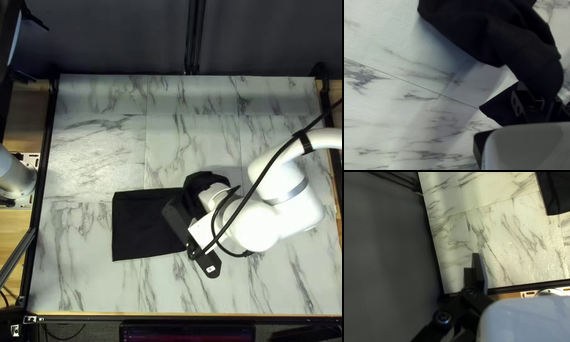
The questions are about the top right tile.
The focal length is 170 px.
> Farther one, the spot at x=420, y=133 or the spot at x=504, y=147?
The spot at x=420, y=133.
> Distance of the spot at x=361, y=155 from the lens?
37.8 centimetres.
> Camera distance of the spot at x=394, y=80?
30.4 centimetres.
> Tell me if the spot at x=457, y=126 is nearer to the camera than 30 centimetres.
No.
